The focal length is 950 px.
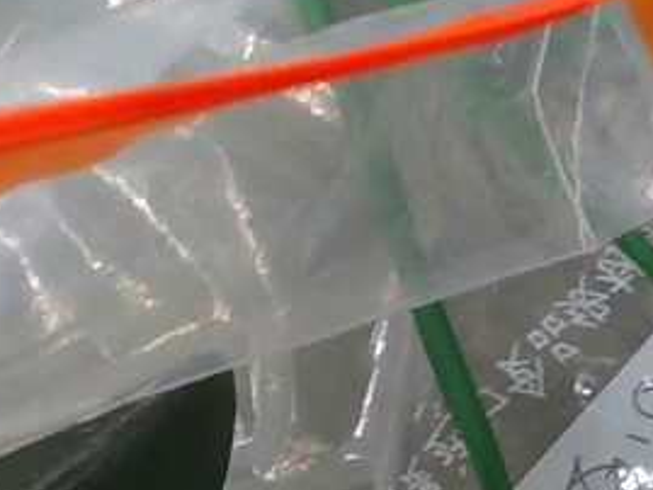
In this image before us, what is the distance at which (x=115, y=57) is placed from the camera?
21.3cm

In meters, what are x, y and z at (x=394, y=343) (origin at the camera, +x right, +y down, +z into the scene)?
(0.013, 0.019, 0.186)

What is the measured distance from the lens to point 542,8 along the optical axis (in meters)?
0.178

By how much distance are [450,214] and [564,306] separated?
1.13 inches

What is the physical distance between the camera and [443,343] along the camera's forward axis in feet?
0.597

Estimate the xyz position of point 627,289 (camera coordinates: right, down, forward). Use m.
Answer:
(0.056, 0.008, 0.172)

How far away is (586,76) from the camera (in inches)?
7.02

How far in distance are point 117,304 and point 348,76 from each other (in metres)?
0.066

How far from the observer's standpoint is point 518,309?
7.03 inches

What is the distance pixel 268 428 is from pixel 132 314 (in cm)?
3.8

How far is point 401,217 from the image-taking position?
0.188m

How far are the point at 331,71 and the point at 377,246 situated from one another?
0.036 metres

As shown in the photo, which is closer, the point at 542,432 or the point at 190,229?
the point at 542,432

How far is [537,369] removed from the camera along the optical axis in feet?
0.577

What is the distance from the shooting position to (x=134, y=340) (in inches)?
8.01

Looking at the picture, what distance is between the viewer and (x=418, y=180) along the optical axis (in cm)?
18.7

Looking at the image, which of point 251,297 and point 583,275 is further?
point 251,297

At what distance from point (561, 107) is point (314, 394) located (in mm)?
74

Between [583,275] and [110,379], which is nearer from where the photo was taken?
[583,275]

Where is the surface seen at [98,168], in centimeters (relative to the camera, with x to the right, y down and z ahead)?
(-4.6, -1.6, 20.9)

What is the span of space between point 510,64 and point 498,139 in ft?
0.050
